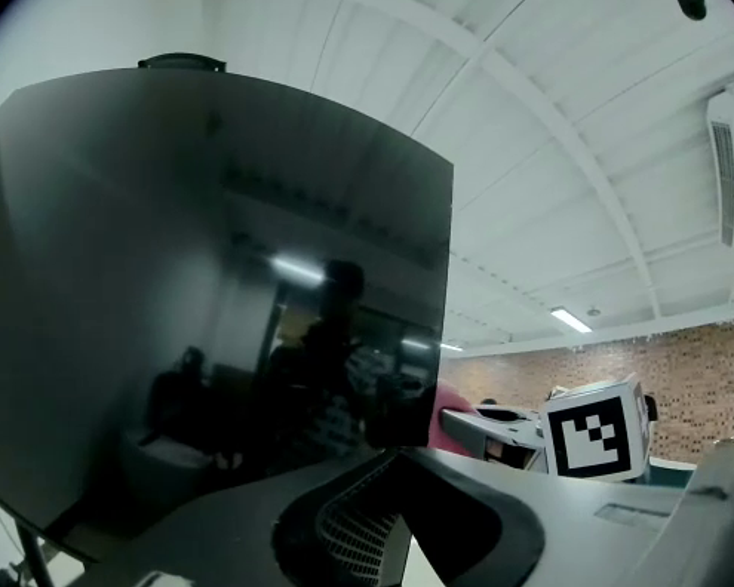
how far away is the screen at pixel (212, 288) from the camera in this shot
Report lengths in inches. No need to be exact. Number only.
7

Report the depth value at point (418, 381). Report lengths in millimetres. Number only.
232

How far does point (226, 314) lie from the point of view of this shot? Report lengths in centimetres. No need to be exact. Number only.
18

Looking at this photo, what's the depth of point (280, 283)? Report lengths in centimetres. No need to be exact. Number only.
21

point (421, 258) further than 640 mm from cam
No

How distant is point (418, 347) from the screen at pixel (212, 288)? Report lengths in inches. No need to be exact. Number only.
9

